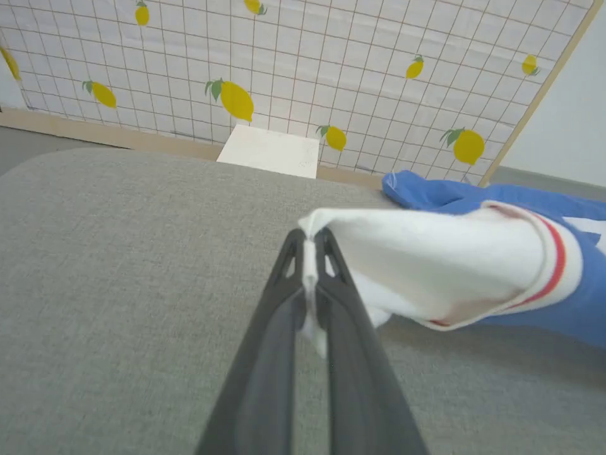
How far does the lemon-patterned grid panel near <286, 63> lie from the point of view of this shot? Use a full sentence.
The distance from the camera to the lemon-patterned grid panel near <286, 63> is 23.9 inches.

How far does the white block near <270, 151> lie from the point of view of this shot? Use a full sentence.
The distance from the camera to the white block near <270, 151> is 25.9 inches.

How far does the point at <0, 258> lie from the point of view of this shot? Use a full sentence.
The distance from the camera to the point at <0, 258> is 7.7 inches.

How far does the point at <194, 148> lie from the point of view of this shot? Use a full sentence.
The distance from the camera to the point at <194, 148> is 30.0 inches.

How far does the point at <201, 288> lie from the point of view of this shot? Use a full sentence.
The distance from the camera to the point at <201, 288> is 7.7 inches.

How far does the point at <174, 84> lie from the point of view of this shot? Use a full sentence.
The distance from the camera to the point at <174, 84> is 25.8 inches.

